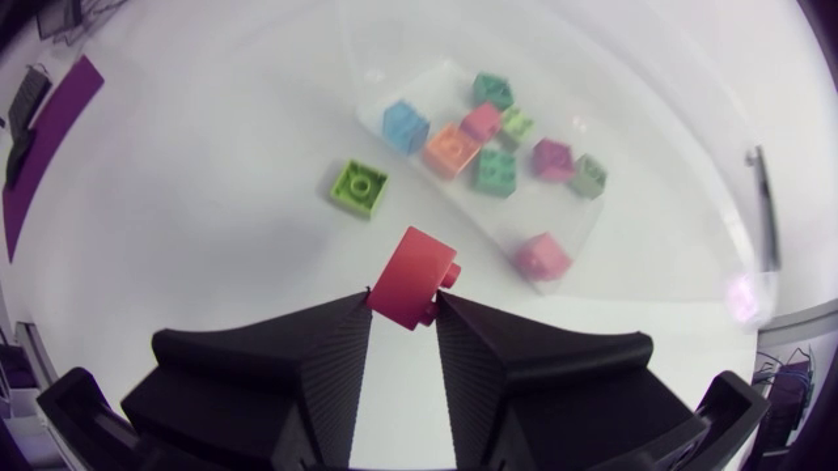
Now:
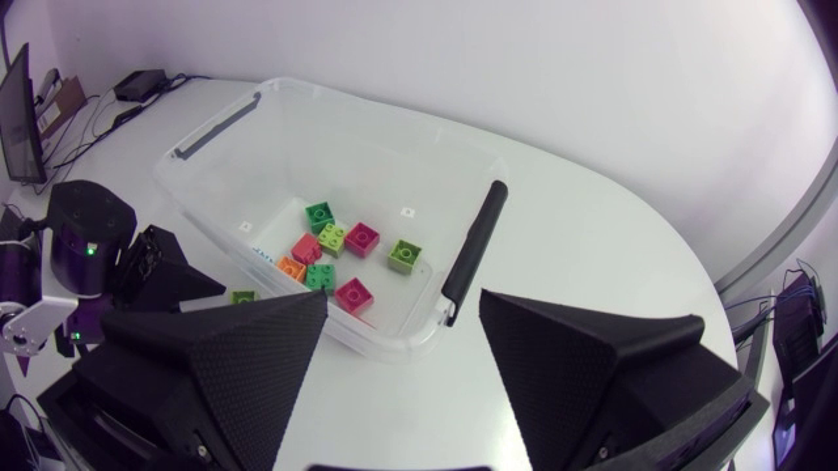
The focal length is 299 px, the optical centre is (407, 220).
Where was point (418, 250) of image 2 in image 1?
[605, 174]
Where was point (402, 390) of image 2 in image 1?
hidden
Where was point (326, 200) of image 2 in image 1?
[506, 77]
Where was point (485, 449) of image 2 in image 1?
hidden
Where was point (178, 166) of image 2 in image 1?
out of view
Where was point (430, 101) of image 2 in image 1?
[589, 18]
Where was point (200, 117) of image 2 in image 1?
out of view
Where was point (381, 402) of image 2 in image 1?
hidden
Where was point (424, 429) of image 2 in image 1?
hidden
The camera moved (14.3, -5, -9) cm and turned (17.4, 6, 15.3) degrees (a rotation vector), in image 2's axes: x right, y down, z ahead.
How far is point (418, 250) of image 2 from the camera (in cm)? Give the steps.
Same point in image 1: (605, 174)
Lens distortion: too large to triangulate
Estimated depth: about 35.9 cm
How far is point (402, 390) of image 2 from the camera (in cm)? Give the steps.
Same point in image 1: hidden, so can't triangulate
Estimated depth: about 27.7 cm
